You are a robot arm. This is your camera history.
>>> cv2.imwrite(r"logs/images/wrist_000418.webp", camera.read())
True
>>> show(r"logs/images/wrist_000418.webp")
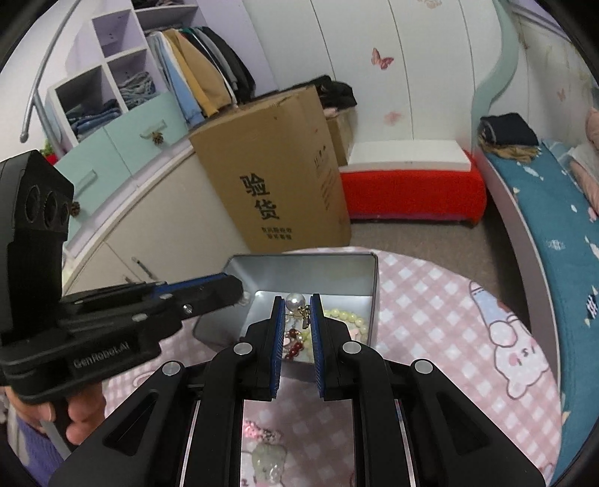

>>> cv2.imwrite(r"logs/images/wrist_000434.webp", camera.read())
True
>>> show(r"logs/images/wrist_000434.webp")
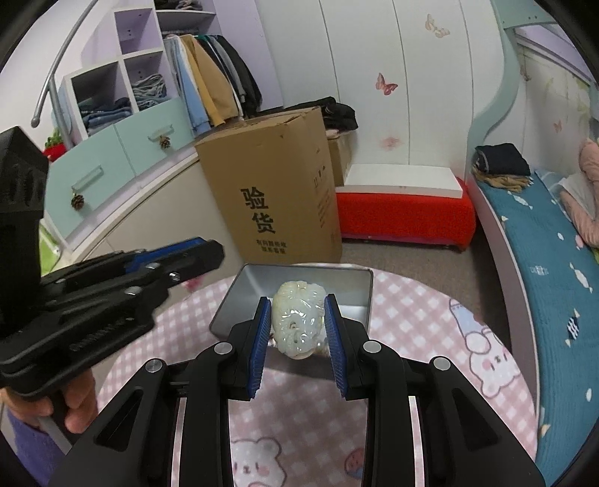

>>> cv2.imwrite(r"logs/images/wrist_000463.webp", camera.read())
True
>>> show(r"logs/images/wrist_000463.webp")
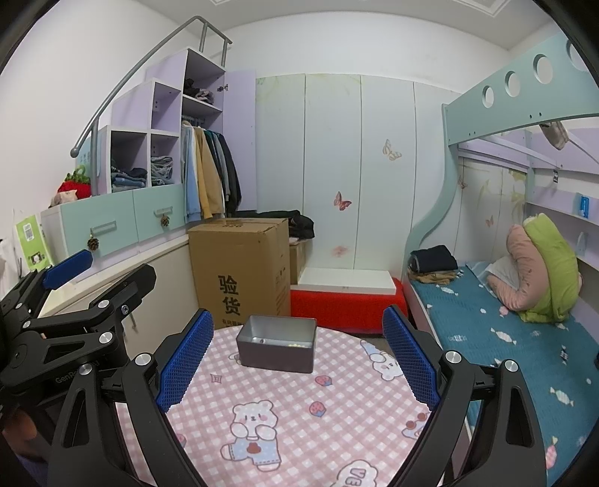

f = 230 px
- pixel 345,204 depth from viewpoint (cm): 159.3
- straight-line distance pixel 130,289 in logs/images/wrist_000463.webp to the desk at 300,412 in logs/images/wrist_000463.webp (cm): 32.8
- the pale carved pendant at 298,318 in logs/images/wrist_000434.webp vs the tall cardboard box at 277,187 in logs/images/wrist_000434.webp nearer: pale carved pendant
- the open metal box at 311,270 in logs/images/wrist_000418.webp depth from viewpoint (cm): 21.2
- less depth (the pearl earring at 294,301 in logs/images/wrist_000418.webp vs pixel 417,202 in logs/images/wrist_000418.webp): pearl earring at 294,301 in logs/images/wrist_000418.webp
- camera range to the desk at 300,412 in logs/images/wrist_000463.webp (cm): 30.6
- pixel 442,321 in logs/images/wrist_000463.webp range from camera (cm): 93.0
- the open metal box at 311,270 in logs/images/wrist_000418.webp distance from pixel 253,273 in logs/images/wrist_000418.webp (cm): 6.6
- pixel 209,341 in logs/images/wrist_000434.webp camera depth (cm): 26.8
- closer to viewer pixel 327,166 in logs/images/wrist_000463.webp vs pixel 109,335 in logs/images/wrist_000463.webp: pixel 109,335 in logs/images/wrist_000463.webp
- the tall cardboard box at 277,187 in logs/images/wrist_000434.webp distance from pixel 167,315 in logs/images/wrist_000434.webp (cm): 61.2
